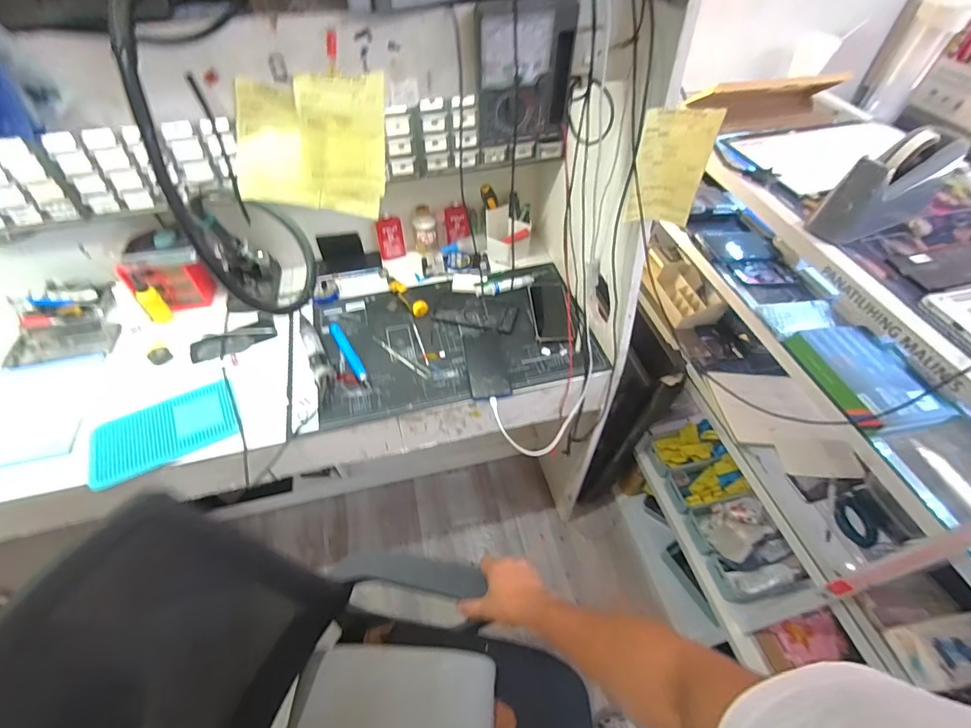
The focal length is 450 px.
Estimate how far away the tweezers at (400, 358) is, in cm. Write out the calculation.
Opposite edges: (372, 339), (431, 376)
Actual size across the line of sight ≈ 13.5 cm
Size in the image = √((431 - 372)² + (376 - 339)²) = 70 px
Distance = focal length × actual size / size in the image = 450 × 13.5 / 70 = 86.8 cm
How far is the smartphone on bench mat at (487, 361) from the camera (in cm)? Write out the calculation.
Opposite edges: (487, 330), (498, 398)
Actual size across the line of sight ≈ 13.2 cm
Size in the image = √((498 - 487)² + (398 - 330)²) = 69 px
Distance = focal length × actual size / size in the image = 450 × 13.2 / 69 = 86.1 cm
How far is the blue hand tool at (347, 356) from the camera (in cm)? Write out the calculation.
Opposite edges: (330, 323), (368, 386)
Actual size across the line of sight ≈ 14.3 cm
Size in the image = √((368 - 330)² + (386 - 323)²) = 74 px
Distance = focal length × actual size / size in the image = 450 × 14.3 / 74 = 87.0 cm
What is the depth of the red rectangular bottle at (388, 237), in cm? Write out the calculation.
Opposite edges: (386, 215), (394, 259)
Actual size across the line of sight ≈ 10.4 cm
Size in the image = √((394 - 386)² + (259 - 215)²) = 45 px
Distance = focal length × actual size / size in the image = 450 × 10.4 / 45 = 104.0 cm
